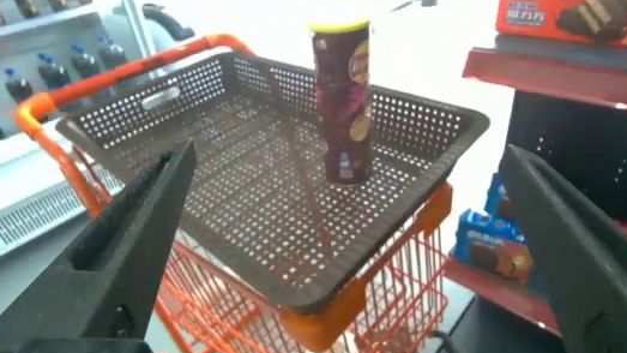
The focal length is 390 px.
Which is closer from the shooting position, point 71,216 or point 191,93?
point 191,93

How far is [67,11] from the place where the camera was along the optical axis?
1.542 meters

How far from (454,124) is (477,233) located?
0.303m

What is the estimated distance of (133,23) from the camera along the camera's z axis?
5.085 ft

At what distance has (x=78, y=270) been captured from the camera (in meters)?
0.079

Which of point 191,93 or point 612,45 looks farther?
point 191,93

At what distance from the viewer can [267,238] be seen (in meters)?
0.491

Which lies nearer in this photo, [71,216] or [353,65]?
[353,65]

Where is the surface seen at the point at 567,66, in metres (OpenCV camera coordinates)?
(0.313, -0.135, 0.478)

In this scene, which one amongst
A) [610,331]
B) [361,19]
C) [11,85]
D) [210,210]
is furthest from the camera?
[11,85]

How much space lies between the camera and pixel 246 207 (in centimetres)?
54.1

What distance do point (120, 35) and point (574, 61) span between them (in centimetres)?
168.2

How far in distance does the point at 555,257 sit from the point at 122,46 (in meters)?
1.867

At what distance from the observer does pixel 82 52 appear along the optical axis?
1.582 m

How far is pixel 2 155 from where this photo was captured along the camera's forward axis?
1447 millimetres

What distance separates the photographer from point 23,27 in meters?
1.471

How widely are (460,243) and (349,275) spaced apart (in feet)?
1.566

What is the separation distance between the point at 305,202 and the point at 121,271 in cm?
45.2

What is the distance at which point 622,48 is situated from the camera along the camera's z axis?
492 millimetres

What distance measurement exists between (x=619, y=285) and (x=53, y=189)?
197.6 cm

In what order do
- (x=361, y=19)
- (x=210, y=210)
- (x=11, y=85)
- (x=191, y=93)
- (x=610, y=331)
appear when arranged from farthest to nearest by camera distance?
(x=11, y=85)
(x=191, y=93)
(x=210, y=210)
(x=361, y=19)
(x=610, y=331)

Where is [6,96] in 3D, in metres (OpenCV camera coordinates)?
(-1.168, -0.303, 1.493)

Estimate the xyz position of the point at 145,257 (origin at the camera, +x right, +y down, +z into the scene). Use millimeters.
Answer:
(-39, 19, 93)
